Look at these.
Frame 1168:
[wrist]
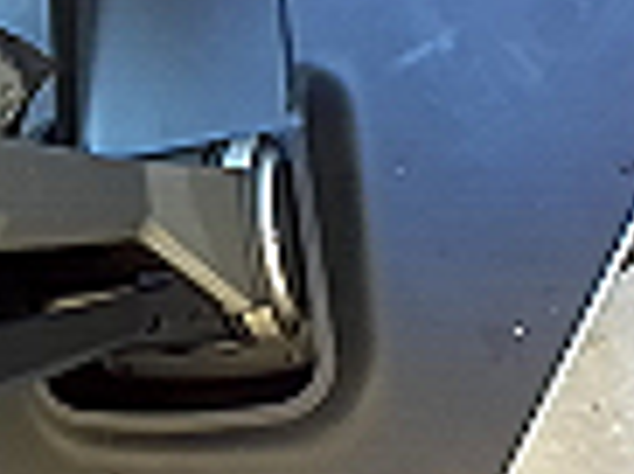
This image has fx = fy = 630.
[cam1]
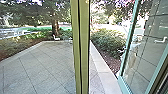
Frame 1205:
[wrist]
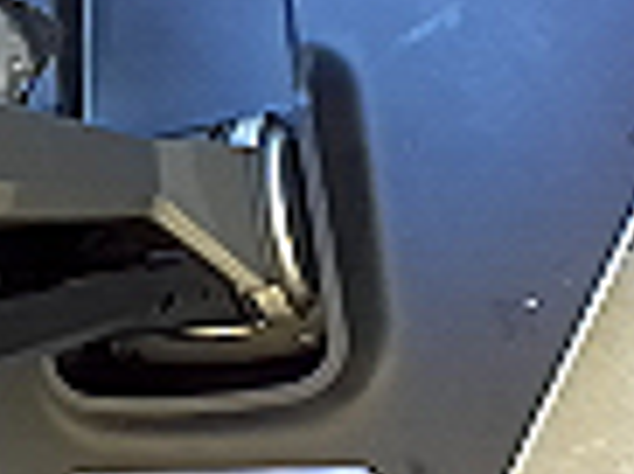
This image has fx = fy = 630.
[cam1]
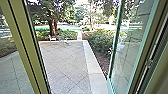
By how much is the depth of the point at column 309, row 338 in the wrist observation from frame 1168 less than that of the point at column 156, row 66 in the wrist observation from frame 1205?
9.1 cm
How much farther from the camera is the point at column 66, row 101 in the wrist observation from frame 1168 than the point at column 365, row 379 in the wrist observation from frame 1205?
9.3 cm
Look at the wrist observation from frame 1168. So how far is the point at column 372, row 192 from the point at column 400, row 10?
11.4 cm
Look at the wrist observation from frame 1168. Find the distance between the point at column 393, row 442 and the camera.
38.0 cm
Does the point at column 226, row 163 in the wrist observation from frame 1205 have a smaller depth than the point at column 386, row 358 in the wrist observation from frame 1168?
yes
